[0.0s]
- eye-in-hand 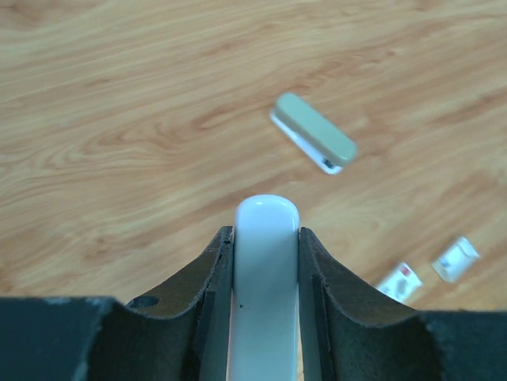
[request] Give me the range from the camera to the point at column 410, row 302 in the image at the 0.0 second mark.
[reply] About 39.3 centimetres.
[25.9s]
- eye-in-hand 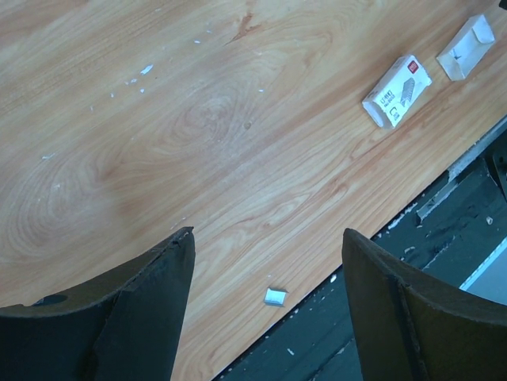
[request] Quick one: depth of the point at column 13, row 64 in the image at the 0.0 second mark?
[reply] That's 36.8 centimetres.
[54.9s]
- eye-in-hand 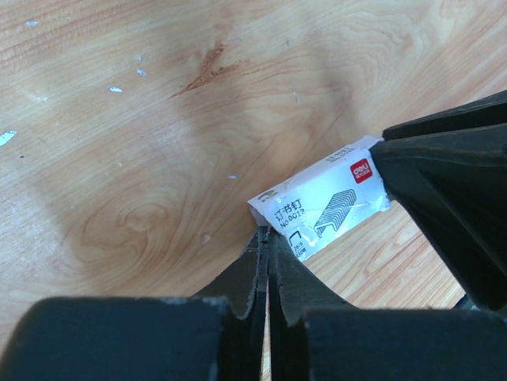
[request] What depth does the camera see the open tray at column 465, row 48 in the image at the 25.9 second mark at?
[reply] That's 29.7 centimetres.
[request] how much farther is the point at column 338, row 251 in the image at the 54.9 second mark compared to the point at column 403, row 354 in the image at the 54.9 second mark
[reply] About 14.4 centimetres.
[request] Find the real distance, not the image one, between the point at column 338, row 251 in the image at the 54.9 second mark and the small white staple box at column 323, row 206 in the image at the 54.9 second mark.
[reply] They're about 4.5 centimetres apart.
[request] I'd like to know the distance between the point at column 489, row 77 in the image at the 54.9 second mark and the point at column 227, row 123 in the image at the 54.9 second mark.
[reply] 18.2 centimetres or so.
